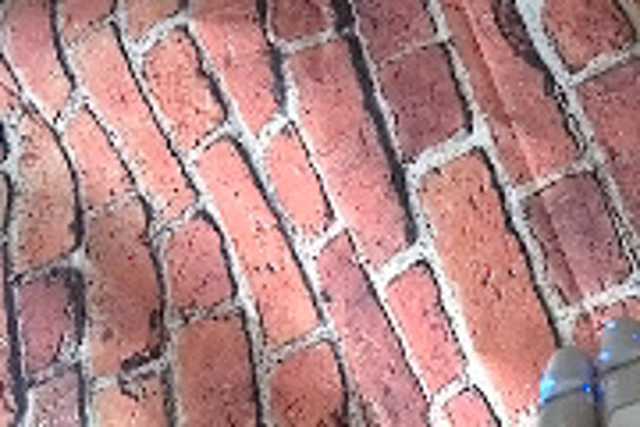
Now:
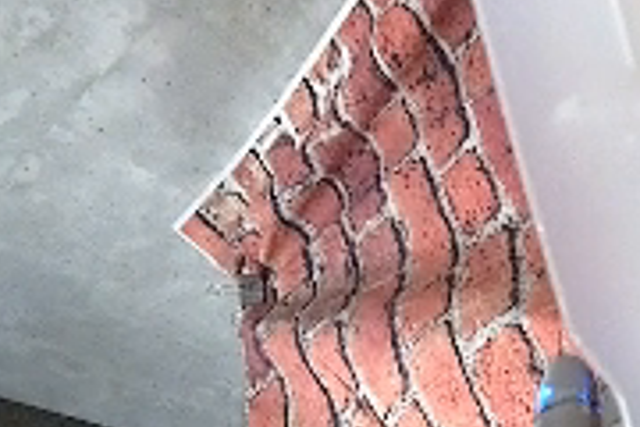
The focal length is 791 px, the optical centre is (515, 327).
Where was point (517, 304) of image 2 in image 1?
[185, 8]
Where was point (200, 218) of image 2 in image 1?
out of view
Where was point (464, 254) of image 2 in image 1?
out of view
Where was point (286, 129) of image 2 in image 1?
out of view
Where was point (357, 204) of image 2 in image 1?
out of view
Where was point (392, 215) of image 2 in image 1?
out of view
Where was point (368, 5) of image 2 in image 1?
out of view
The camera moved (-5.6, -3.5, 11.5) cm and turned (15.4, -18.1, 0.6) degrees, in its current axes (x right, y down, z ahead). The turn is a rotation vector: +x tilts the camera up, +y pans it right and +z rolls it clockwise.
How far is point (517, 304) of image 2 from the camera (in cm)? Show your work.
Match in image 1: (185, 8)
Lens distortion: small, but non-square pixels can throw off triangulation
Depth by eye ≈ 69.6 cm
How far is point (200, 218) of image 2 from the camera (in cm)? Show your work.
Match in image 1: out of view, so can't triangulate
Depth by eye ≈ 119.8 cm
